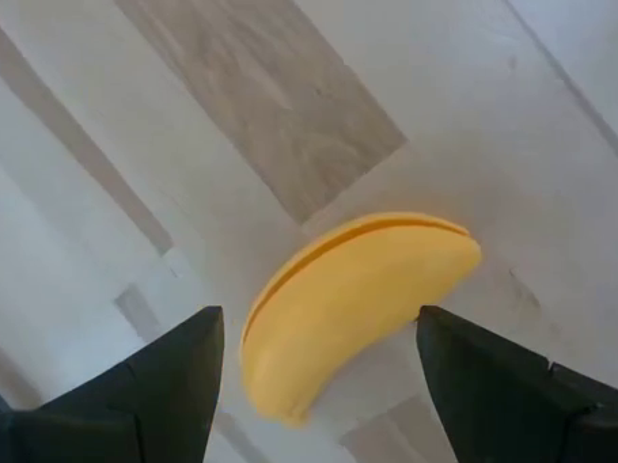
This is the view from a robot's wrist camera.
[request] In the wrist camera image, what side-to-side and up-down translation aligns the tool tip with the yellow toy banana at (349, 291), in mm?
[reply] right: 9 millimeters, up: 1 millimeter
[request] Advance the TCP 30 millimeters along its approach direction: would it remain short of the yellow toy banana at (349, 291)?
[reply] no
